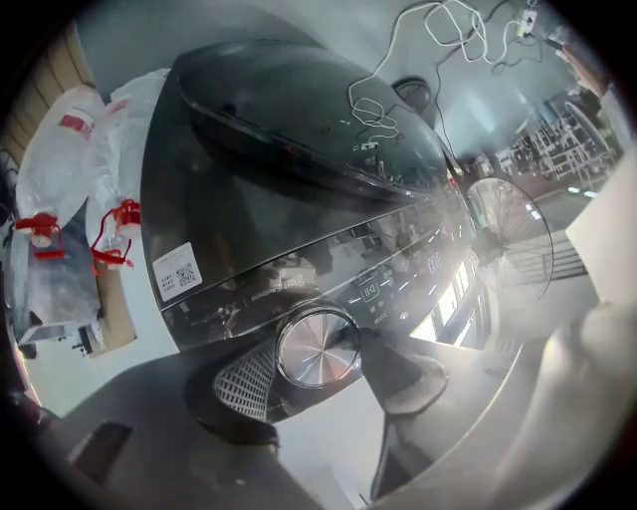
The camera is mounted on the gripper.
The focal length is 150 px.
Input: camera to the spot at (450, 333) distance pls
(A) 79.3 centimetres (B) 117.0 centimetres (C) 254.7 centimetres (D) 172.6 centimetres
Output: (D)
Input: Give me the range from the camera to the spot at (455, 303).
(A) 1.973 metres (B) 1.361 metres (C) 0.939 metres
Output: (A)
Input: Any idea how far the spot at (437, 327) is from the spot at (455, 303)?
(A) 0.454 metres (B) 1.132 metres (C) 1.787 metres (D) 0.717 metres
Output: (D)
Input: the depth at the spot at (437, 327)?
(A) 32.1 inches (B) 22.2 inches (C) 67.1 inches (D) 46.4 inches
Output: (C)
